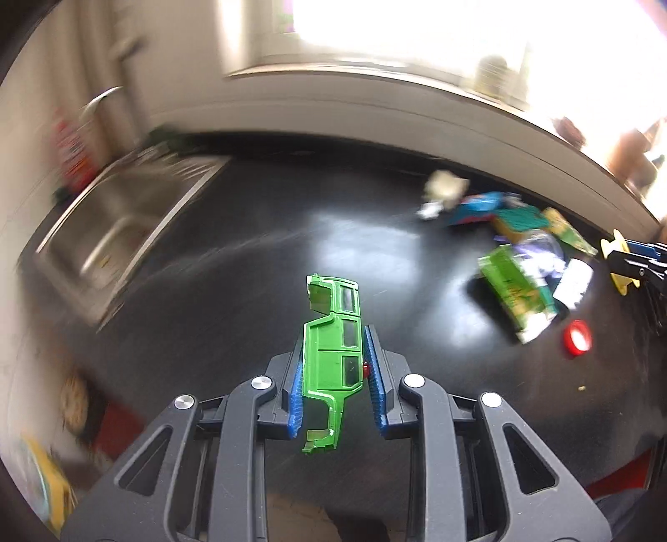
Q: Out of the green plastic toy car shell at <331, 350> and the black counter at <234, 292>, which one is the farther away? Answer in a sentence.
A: Between the green plastic toy car shell at <331, 350> and the black counter at <234, 292>, the object deeper in the scene is the black counter.
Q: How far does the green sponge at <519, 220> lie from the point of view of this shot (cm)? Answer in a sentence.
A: The z-distance from the camera to the green sponge at <519, 220> is 33.3 cm.
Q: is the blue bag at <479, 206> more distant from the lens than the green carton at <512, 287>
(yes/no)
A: yes
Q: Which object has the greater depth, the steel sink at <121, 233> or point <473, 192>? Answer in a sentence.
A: In this photo, of the steel sink at <121, 233> and point <473, 192>, the more distant one is the steel sink at <121, 233>.
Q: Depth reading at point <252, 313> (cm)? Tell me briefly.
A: The image puts point <252, 313> at a depth of 27.2 cm.
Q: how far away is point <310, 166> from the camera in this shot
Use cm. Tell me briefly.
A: The depth of point <310, 166> is 44.7 cm.
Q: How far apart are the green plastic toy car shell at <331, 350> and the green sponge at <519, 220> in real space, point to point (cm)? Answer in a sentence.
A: The straight-line distance between the green plastic toy car shell at <331, 350> and the green sponge at <519, 220> is 39.9 cm.
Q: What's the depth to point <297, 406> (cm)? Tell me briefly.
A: The scene depth at point <297, 406> is 7.5 cm.
